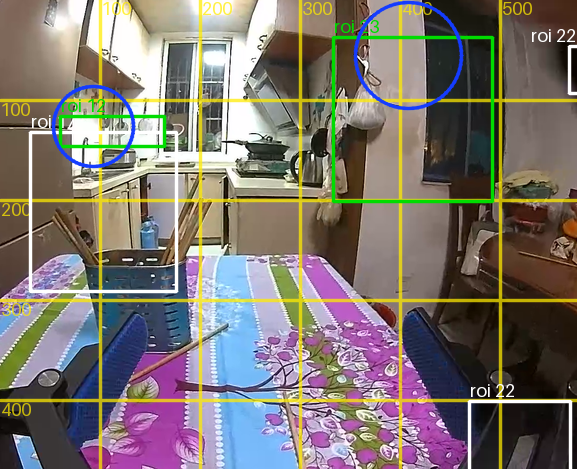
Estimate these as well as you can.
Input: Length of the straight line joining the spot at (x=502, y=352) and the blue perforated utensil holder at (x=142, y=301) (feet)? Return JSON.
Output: {"estimate_ft": 6.1}
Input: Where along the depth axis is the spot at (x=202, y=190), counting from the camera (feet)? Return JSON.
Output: {"estimate_ft": 9.8}
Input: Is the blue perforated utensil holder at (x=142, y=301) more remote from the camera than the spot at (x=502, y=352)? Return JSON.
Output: {"estimate": false}
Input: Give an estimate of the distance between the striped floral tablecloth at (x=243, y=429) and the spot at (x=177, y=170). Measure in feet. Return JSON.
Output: {"estimate_ft": 9.7}
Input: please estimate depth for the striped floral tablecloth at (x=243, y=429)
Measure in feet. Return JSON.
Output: {"estimate_ft": 1.0}
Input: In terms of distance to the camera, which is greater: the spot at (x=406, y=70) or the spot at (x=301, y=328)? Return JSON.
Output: {"estimate": "spot at (x=406, y=70)"}
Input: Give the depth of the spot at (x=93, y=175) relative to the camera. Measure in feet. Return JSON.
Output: {"estimate_ft": 6.9}
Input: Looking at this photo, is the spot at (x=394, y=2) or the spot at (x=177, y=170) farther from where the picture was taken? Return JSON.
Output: {"estimate": "spot at (x=177, y=170)"}
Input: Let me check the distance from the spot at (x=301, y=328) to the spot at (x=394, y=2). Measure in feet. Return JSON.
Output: {"estimate_ft": 5.4}
